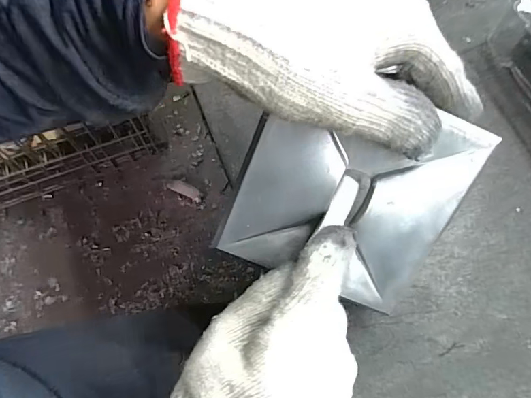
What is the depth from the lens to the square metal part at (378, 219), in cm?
24.3
